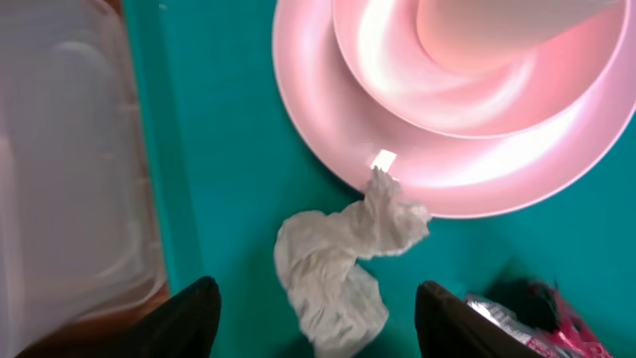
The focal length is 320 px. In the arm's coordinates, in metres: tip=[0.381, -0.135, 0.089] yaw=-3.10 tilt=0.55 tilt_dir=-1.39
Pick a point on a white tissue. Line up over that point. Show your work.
White tissue: pixel (379, 227)
Going straight down, the gripper lands at: (327, 260)
Gap right in the picture ≈ 0.024 m
Gap up in the picture ≈ 0.017 m
Picture right, in the arm's axes = (cos(yaw), sin(yaw)) = (cos(-3.10), sin(-3.10)) = (-0.999, -0.042)
Picture up, in the arm's axes = (-sin(yaw), cos(yaw)) = (0.042, -0.999)
Move = gap right × picture right + gap up × picture up = 0.024 × (-0.999, -0.042) + 0.017 × (0.042, -0.999) = (-0.023, -0.018) m
Goal = tip + move = (0.381, -0.135) + (-0.023, -0.018) = (0.358, -0.153) m
Distance to move = √((-0.023)² + (-0.018)²) = 0.029 m
Lined up already (within 0.02 m)? 0.029 ≥ 0.02, so no
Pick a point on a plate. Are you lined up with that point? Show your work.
Plate: pixel (473, 178)
Going straight down, the gripper lands at: (327, 260)
Gap right in the picture ≈ 0.075 m
Gap up in the picture ≈ 0.041 m
Picture right, in the arm's axes = (cos(yaw), sin(yaw)) = (cos(-3.10), sin(-3.10)) = (-0.999, -0.042)
Picture up, in the arm's axes = (-sin(yaw), cos(yaw)) = (0.042, -0.999)
Move = gap right × picture right + gap up × picture up = 0.075 × (-0.999, -0.042) + 0.041 × (0.042, -0.999) = (-0.073, -0.044) m
Goal = tip + move = (0.381, -0.135) + (-0.073, -0.044) = (0.308, -0.179) m
Distance to move = √((-0.073)² + (-0.044)²) = 0.085 m
Lined up (within 0.02 m)? 0.085 ≥ 0.02, so no
